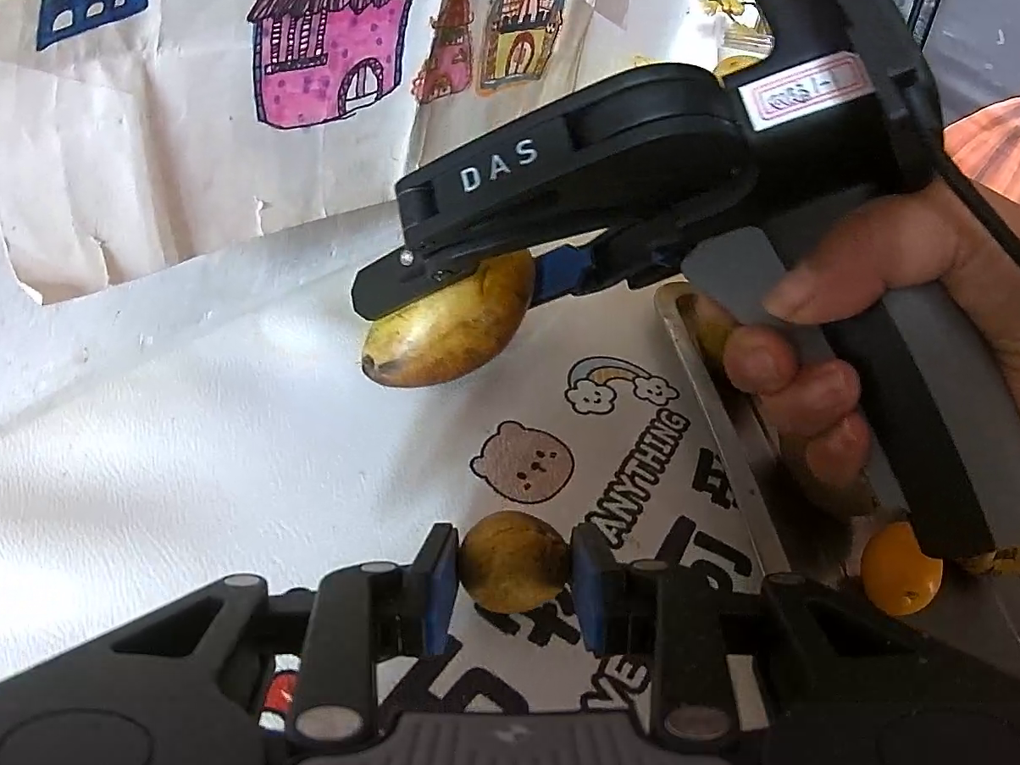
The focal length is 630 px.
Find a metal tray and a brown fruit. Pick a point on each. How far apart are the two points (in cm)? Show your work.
Metal tray: pixel (1017, 621), depth ≈ 20.4 cm
Brown fruit: pixel (514, 560), depth ≈ 13.7 cm
Difference in the image plane ≈ 24.3 cm
Depth difference = 20.4 − 13.7 = 6.7 cm
Distance = √(difference in the image plane² + depth difference²) = √(24.3² + 6.7²) = 25.2 cm
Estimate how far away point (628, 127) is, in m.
0.13
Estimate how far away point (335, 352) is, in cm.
23.6
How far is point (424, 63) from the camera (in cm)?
24.5
